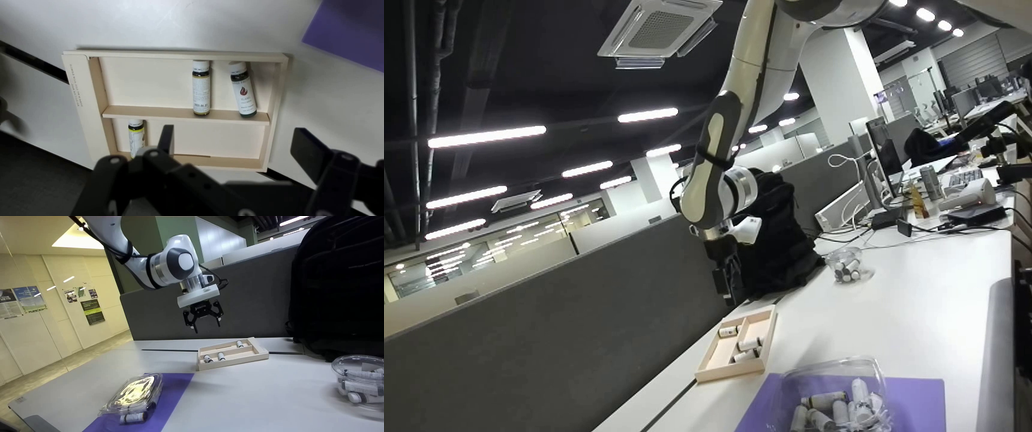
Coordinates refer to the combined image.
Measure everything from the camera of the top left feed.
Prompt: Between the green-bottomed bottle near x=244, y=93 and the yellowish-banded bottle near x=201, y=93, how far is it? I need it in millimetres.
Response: 57

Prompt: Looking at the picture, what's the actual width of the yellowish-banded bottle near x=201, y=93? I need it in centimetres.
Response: 2.4

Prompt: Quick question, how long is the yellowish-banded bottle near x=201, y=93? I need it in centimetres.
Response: 7.8

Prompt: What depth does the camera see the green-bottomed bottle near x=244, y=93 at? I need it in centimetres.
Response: 28.8

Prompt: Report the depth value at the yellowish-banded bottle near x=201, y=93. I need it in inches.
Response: 11.6

